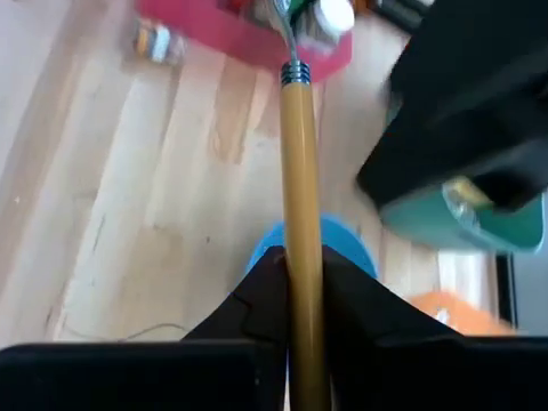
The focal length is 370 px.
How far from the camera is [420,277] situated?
1.676ft

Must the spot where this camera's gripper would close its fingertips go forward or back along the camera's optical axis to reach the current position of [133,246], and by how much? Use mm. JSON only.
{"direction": "forward", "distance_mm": 239}

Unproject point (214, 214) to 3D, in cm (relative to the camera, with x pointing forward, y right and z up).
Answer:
(39.3, -6.3, -0.9)

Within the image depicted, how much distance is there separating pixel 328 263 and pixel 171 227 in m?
0.300

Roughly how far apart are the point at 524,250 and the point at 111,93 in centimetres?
48.9

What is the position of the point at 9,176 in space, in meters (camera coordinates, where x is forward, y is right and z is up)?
(0.314, -0.226, 0.025)

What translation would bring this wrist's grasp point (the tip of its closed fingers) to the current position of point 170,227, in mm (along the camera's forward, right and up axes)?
(259, -112, -4)

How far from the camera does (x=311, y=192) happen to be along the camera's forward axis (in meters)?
0.094

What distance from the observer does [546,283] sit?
82.71 inches

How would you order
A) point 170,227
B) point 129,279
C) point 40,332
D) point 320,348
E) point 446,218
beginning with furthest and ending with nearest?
point 446,218 > point 170,227 > point 129,279 > point 40,332 > point 320,348

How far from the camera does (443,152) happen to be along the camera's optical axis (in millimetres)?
113

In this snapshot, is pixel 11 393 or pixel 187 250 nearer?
pixel 11 393

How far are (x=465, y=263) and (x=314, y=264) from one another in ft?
1.816

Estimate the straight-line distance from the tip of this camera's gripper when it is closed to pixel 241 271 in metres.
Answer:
0.291

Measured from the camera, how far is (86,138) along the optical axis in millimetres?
350

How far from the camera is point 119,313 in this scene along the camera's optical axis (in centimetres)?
32.9

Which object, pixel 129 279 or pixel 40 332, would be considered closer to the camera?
pixel 40 332

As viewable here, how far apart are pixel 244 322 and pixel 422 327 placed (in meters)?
0.030

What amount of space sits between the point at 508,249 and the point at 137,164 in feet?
1.373

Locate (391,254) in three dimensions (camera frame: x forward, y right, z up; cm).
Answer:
(49.5, 15.5, -6.4)

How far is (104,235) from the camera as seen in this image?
0.338 m

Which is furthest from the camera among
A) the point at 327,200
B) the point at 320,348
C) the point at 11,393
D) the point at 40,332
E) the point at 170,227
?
the point at 327,200

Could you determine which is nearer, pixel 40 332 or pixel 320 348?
pixel 320 348

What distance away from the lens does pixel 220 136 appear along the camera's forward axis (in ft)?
1.373

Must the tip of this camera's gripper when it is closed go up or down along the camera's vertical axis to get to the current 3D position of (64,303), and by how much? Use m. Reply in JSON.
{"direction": "down", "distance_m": 0.065}

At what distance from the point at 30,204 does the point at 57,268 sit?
6.0 centimetres

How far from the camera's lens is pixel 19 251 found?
12.01 inches
